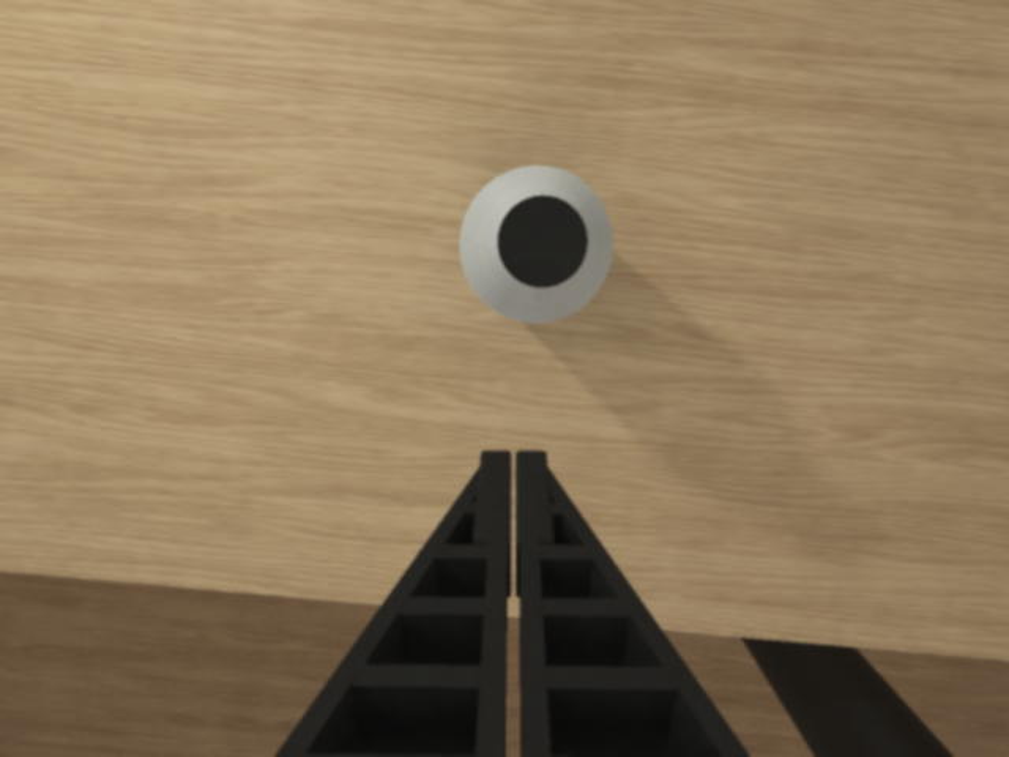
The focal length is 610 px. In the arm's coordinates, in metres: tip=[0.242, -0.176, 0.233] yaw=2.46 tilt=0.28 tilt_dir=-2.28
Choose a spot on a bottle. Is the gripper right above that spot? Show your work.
Bottle: at (536, 245)
Spot straight below the gripper: (510, 343)
Error right in the picture ≈ 0.008 m
Error up in the picture ≈ 0.052 m
Picture right, in the arm's axes = (cos(yaw), sin(yaw)) = (cos(2.46), sin(2.46)) = (-0.777, 0.630)
Picture up, in the arm's axes = (-sin(yaw), cos(yaw)) = (-0.630, -0.777)
Move = error right × picture right + error up × picture up = 0.008 × (-0.777, 0.630) + 0.052 × (-0.630, -0.777) = (-0.039, -0.035) m
Goal = tip + move = (0.242, -0.176) + (-0.039, -0.035) = (0.203, -0.211) m
Distance to move = √((-0.039)² + (-0.035)²) = 0.052 m
Lined up (within 0.02 m)? 0.052 ≥ 0.02, so no
